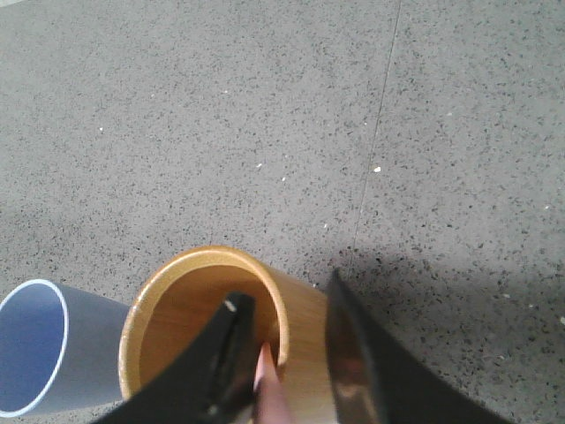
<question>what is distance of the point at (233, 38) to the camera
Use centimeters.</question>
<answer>About 43.9 cm.</answer>
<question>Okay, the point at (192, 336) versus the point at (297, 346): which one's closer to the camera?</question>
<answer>The point at (297, 346).</answer>
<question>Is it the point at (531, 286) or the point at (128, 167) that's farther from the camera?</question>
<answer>The point at (128, 167).</answer>
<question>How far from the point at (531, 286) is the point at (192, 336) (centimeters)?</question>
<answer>About 18.8 cm.</answer>
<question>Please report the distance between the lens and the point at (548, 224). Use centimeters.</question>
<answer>About 25.4 cm.</answer>
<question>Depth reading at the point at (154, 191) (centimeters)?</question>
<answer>About 41.0 cm.</answer>
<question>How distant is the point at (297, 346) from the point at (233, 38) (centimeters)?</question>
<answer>About 35.6 cm.</answer>
